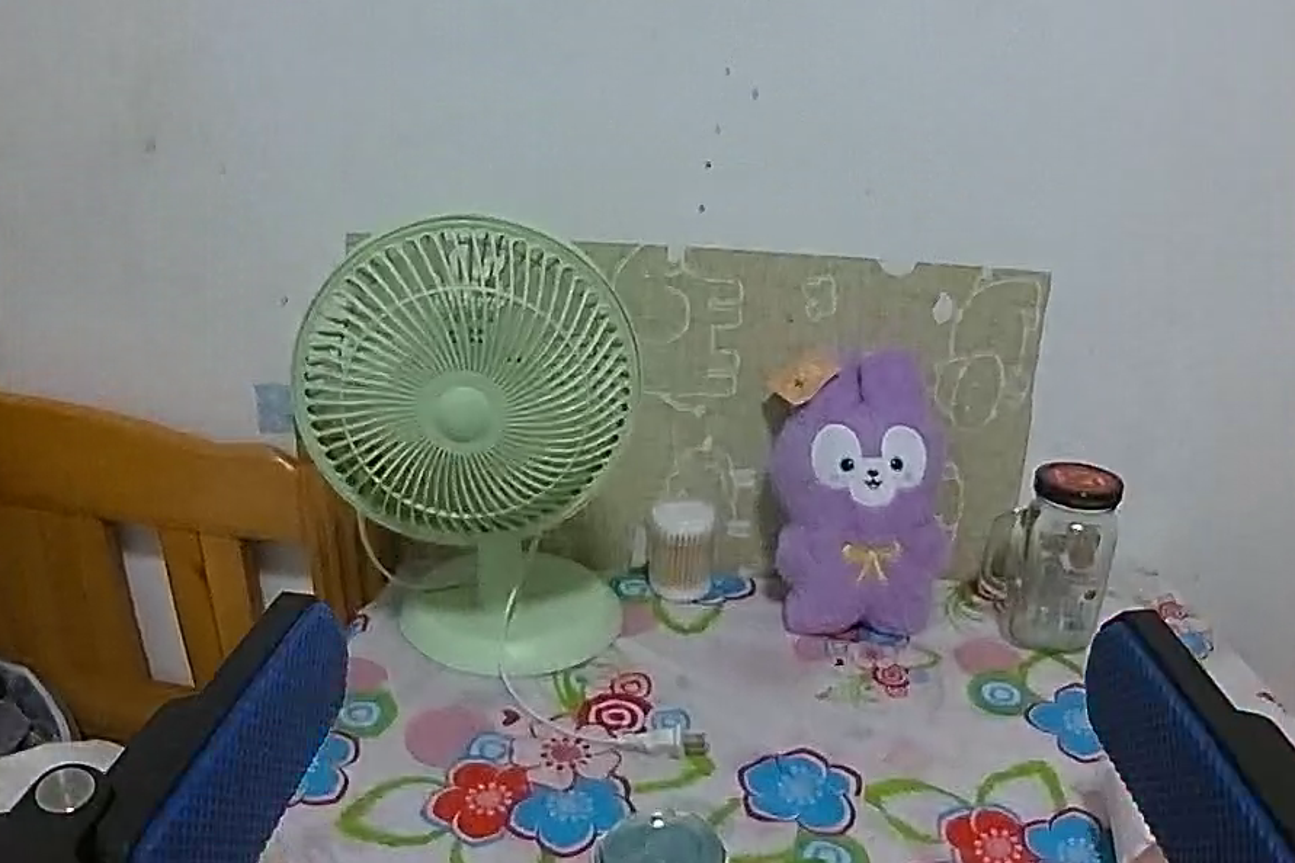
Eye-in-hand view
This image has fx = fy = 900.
Prompt: Which direction, right or left, would the green desk fan need to go to end up on the other side of the purple plush toy as seen by the camera?
Response: right

Prompt: If the image centre were the origin and the x-axis pointed right, would the purple plush toy's x value be negative or positive?
Response: positive

